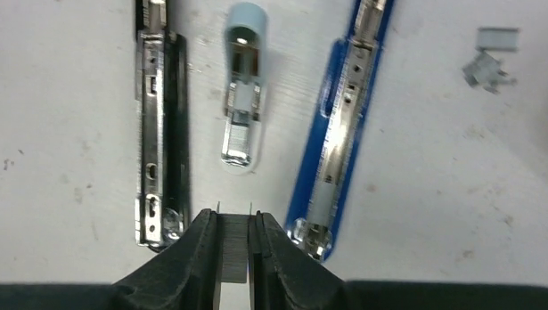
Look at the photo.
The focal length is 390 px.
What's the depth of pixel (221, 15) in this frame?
0.266m
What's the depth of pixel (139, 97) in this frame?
0.244m
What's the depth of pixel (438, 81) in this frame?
0.263m
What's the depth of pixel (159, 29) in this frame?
0.241m
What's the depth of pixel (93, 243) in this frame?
0.276m
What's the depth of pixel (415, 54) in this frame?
0.263m
